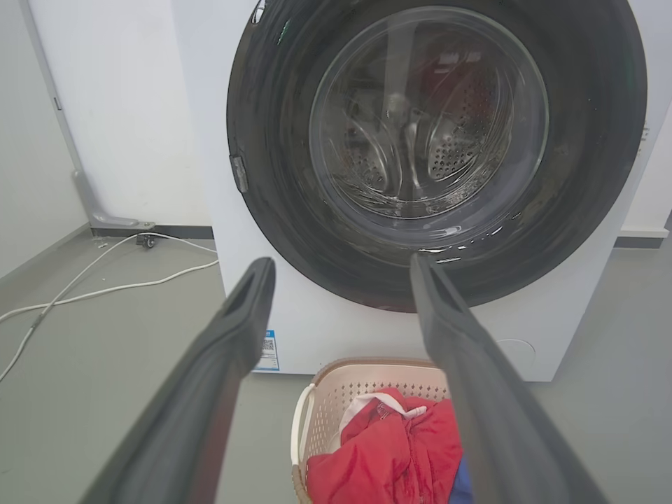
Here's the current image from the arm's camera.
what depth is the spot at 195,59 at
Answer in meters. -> 0.407 m.
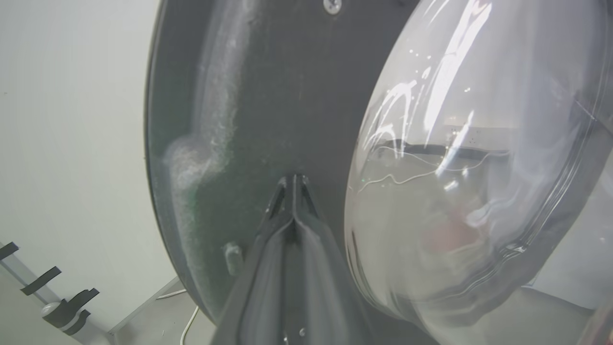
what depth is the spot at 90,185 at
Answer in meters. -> 0.540 m.
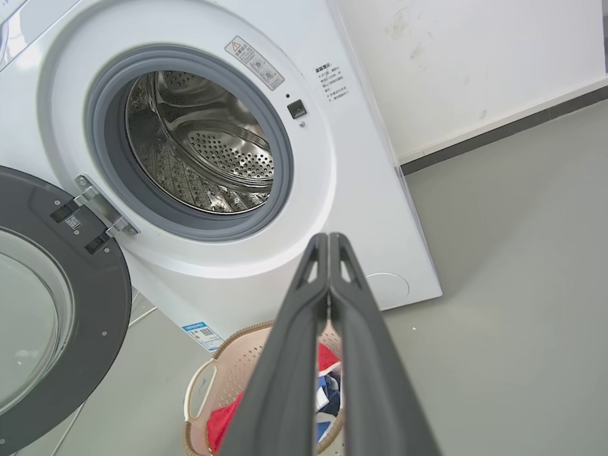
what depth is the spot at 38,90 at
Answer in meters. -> 0.475 m.
